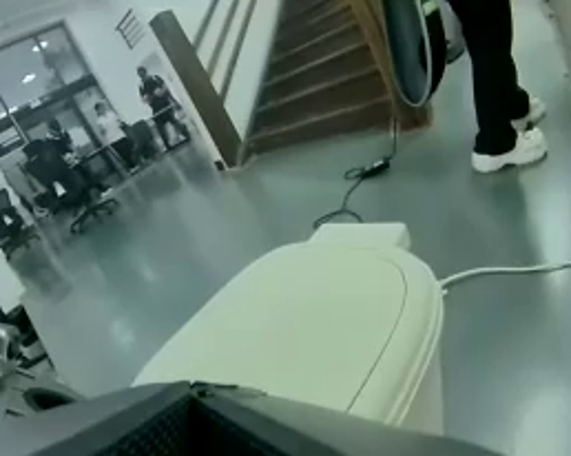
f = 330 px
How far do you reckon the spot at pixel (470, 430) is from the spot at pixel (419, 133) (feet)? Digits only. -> 4.8
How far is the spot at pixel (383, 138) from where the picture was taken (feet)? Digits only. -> 6.1
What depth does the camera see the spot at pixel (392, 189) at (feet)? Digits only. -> 4.4
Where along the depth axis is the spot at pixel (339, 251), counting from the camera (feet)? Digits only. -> 1.2
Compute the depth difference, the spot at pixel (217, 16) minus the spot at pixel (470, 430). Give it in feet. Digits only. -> 6.9
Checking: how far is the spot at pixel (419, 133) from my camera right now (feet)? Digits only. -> 5.6
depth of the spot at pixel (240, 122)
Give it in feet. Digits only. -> 8.9
